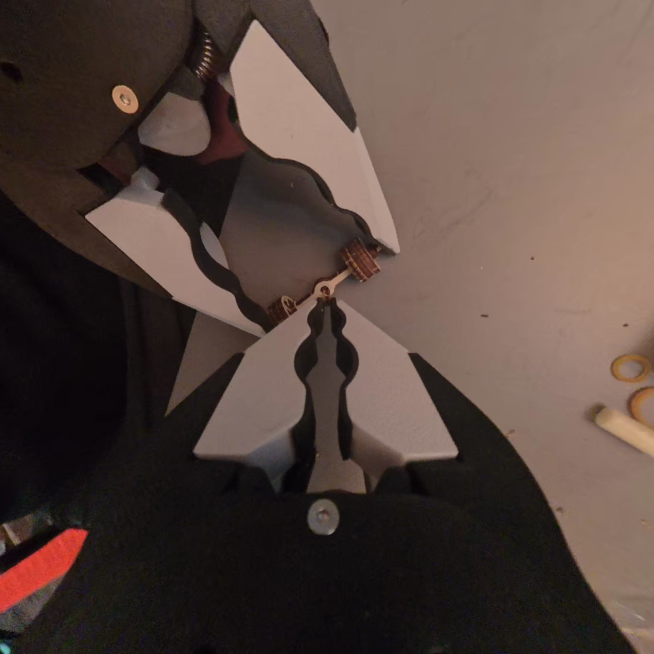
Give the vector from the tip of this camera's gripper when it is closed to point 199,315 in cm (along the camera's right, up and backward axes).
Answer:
(-9.2, -0.6, -4.5)

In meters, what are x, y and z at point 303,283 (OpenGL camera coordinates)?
(-0.015, 0.027, -0.171)

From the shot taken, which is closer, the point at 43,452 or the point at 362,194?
the point at 362,194

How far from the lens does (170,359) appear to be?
0.21 m

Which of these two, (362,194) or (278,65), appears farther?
(362,194)

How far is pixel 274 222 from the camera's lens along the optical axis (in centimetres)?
17.3

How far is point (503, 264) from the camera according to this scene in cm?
13.7

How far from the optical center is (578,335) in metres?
0.13

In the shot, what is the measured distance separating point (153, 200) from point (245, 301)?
0.187 ft

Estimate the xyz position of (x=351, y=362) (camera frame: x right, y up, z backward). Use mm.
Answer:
(9, -13, -100)

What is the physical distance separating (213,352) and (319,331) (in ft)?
0.35

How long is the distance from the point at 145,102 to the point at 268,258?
0.338 ft

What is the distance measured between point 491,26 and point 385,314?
14.3 cm

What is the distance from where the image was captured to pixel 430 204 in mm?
144

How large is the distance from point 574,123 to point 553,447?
0.15 metres

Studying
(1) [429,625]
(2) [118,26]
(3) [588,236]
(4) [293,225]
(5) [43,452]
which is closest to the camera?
(1) [429,625]

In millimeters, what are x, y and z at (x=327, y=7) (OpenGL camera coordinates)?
(0, 174, -149)

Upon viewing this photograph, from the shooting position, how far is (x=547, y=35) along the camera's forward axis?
0.12 meters

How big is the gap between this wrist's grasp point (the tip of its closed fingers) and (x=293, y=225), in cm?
5.5

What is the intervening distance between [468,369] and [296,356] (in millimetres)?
102

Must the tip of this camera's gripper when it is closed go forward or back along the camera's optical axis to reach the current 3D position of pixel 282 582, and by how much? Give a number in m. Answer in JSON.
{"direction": "back", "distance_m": 0.111}

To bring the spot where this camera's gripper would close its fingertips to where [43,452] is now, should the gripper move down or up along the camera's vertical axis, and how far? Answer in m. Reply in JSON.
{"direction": "down", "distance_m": 0.103}

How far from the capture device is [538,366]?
13.7 cm

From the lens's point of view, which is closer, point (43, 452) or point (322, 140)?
point (322, 140)

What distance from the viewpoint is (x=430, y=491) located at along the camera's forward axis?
0.06m

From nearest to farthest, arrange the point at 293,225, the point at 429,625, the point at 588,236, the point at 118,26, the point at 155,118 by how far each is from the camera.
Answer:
1. the point at 429,625
2. the point at 118,26
3. the point at 155,118
4. the point at 588,236
5. the point at 293,225

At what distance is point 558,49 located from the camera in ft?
0.40
